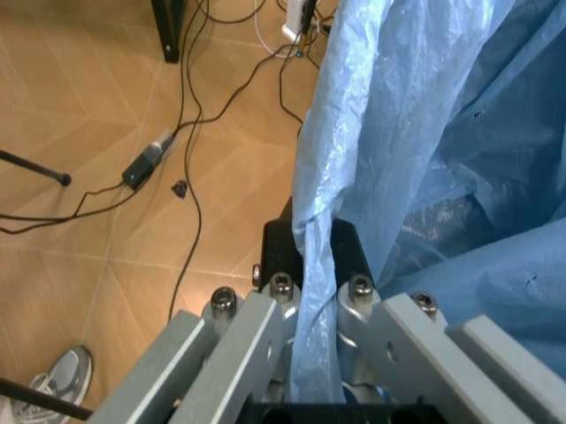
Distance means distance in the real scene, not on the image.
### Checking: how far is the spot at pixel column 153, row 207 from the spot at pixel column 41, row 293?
That's roughly 35.8 cm.

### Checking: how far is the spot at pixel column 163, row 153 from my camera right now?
Roughly 98.9 cm from the viewpoint.

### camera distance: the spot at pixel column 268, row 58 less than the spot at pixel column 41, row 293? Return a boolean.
False

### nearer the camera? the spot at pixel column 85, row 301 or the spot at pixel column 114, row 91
That's the spot at pixel column 85, row 301.

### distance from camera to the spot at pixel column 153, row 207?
Estimated at 93.6 cm.

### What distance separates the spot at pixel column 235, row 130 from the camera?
106.8 cm, roughly.

